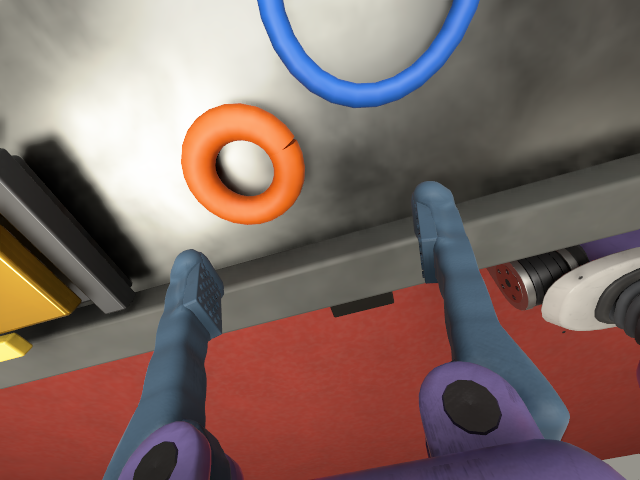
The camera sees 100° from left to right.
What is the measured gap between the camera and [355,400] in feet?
7.022

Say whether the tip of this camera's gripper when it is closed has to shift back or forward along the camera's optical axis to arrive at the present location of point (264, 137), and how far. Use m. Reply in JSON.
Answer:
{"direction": "forward", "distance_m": 0.032}

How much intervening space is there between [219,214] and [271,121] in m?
0.075

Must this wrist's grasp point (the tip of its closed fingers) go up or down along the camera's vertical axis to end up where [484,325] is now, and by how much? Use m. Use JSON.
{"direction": "down", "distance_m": 0.020}

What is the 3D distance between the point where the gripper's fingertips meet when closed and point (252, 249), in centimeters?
11.4

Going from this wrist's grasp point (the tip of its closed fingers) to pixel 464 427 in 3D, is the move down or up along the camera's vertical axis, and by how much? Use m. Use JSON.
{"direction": "down", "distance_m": 0.032}

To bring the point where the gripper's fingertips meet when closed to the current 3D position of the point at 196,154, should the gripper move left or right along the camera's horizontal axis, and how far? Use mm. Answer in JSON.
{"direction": "left", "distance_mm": 73}

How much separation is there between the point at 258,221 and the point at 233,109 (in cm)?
7.5

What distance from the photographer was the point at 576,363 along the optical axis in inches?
80.75

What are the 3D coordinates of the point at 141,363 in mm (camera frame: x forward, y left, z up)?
(1738, 1151, -796)

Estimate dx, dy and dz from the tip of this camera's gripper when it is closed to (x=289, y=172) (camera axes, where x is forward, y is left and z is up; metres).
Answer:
(0.045, 0.015, 0.045)

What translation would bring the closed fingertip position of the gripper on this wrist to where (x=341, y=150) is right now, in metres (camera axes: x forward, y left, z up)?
(0.060, -0.021, 0.065)

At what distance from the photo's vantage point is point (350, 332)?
170.2 cm

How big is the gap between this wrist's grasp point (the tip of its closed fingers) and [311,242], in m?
0.100

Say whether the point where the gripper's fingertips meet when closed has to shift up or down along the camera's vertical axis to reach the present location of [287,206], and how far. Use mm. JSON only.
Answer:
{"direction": "up", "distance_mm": 24}

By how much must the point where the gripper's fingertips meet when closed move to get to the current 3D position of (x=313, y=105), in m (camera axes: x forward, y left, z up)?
(0.043, -0.001, 0.089)

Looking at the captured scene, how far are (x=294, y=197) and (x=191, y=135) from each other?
0.075m

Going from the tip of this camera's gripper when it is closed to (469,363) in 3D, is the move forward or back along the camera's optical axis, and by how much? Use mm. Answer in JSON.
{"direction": "back", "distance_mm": 80}

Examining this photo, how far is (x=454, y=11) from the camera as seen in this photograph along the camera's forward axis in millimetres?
149

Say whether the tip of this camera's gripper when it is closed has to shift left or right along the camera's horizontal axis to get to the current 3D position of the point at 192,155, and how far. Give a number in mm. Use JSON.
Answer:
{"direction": "left", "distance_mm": 76}
